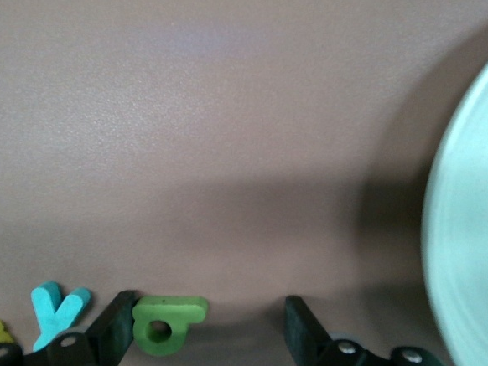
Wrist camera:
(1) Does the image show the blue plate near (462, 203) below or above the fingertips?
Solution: Above.
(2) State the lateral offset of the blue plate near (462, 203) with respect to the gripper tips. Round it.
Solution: 10 cm to the right.
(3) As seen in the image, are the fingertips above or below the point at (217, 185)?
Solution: Below.
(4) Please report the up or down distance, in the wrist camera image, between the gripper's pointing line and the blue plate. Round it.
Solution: 6 cm up.
